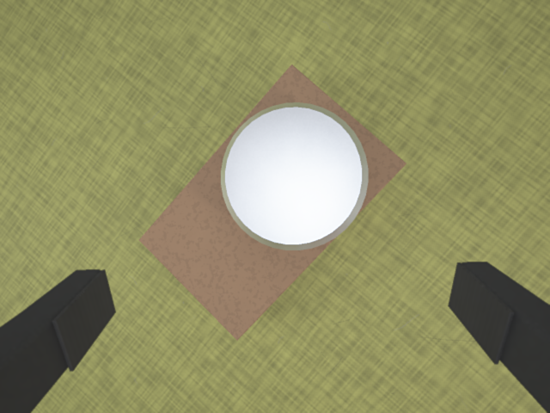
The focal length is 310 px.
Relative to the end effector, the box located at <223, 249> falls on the left.
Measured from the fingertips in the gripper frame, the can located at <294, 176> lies 0.9 centimeters right, 0.6 centimeters up and 9.5 centimeters forward.
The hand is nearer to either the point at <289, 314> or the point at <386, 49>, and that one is the point at <289, 314>.
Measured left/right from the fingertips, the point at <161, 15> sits 10.1 centimeters left.
